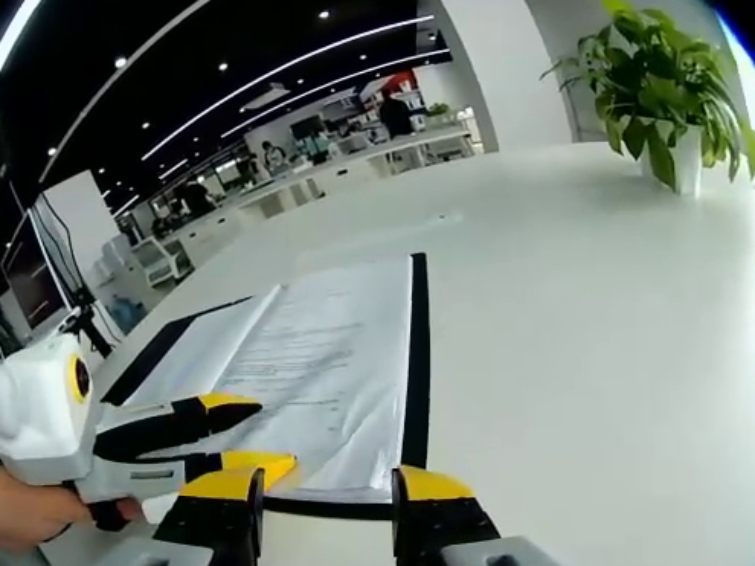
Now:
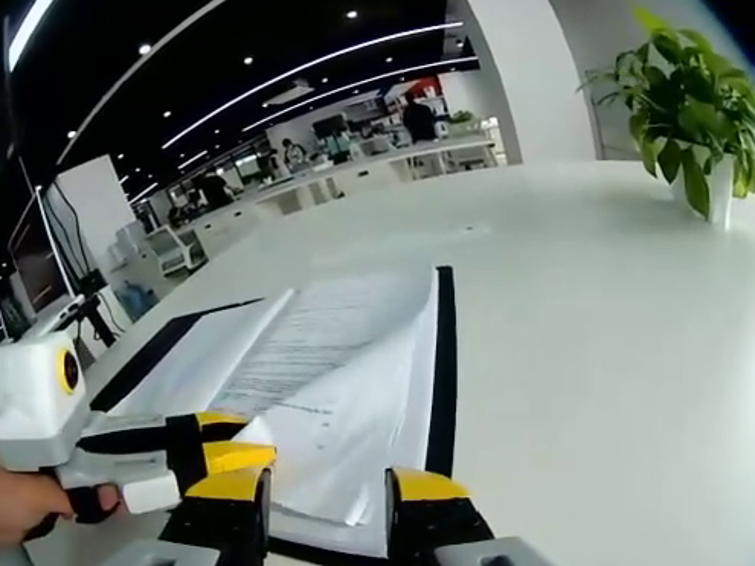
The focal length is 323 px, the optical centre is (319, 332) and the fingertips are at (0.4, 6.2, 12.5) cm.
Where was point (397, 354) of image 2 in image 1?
[376, 335]
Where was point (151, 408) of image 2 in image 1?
[156, 402]
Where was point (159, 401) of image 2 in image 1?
[162, 397]
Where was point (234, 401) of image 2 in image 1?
[233, 386]
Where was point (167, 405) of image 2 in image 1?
[169, 399]
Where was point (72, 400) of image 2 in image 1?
[84, 408]
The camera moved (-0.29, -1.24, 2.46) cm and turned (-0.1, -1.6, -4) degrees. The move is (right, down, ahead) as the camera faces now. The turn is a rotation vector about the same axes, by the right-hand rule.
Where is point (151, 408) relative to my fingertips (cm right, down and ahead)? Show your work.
In image 1: (156, 402)
Lens distortion: too large to triangulate
Estimated depth ≈ 30.9 cm
Right of the camera ≈ -18.2 cm
Down from the camera ≈ 8.2 cm
Offset = (right, down, depth) - fingertips = (-18.2, 8.2, 30.9) - (0.4, 6.2, 12.5) = (-18.6, 2.0, 18.4) cm
If I closed now, would that point be between the fingertips? no
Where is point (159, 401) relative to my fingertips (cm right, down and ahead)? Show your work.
In image 1: (162, 397)
Lens distortion: too large to triangulate
Estimated depth ≈ 31.4 cm
Right of the camera ≈ -17.4 cm
Down from the camera ≈ 7.6 cm
Offset = (right, down, depth) - fingertips = (-17.4, 7.6, 31.4) - (0.4, 6.2, 12.5) = (-17.8, 1.4, 18.9) cm
If I closed now, would that point be between the fingertips? no
